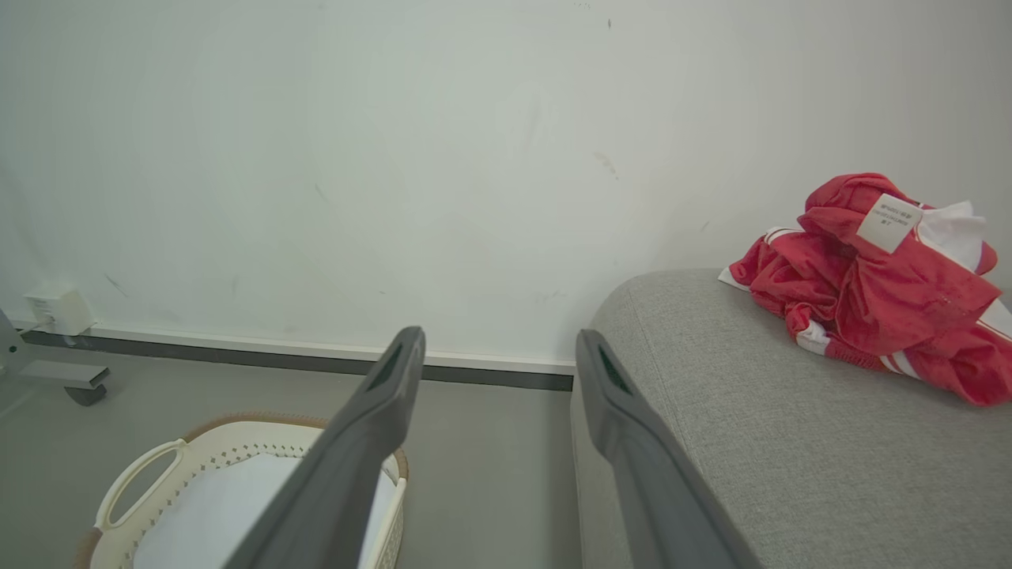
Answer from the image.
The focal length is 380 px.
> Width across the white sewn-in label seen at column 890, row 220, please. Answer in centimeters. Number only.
2.6
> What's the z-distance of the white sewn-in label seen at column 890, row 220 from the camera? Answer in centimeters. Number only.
23.5
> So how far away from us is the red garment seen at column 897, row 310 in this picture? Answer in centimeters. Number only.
23.6
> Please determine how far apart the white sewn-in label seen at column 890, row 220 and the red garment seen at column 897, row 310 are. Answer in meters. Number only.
0.059
